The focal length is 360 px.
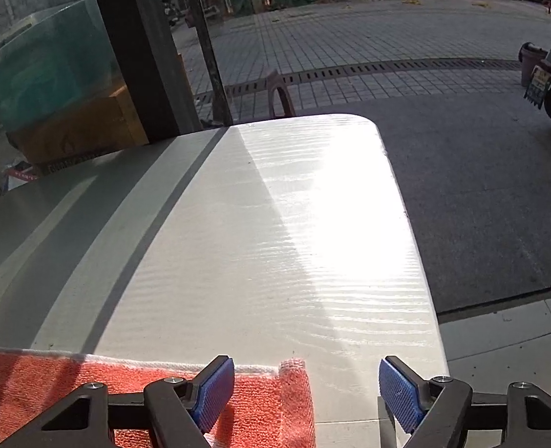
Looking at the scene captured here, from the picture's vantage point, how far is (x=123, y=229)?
0.293m

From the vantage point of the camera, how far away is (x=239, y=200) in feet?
0.942

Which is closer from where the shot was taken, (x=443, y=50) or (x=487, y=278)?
(x=487, y=278)

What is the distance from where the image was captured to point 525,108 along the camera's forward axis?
1955 mm

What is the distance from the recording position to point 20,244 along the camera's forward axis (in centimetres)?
32.9

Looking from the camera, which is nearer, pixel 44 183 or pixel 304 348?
pixel 304 348

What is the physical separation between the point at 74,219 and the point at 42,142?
1.221ft

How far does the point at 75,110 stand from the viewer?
511 mm

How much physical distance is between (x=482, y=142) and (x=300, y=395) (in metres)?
1.962

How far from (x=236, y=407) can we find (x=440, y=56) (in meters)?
3.497

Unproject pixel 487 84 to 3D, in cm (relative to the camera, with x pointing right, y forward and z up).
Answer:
(160.0, 234.9, 115.2)

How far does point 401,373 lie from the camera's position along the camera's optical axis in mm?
106

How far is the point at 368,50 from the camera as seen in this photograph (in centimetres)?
323.4

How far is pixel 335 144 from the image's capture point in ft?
1.085

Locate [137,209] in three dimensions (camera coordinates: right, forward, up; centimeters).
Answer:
(-12.4, 31.3, 1.5)

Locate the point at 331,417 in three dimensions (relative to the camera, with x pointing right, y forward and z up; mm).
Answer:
(24, 144, -85)

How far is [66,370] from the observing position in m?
0.190

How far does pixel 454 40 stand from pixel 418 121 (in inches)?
83.82

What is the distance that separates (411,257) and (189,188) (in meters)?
0.199

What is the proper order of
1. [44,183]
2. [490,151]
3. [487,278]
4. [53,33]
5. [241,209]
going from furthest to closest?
[490,151] > [487,278] > [44,183] > [53,33] > [241,209]

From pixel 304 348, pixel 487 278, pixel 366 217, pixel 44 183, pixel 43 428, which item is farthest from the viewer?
pixel 487 278

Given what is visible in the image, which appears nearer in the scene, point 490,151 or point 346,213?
point 346,213

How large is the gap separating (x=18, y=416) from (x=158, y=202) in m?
0.210
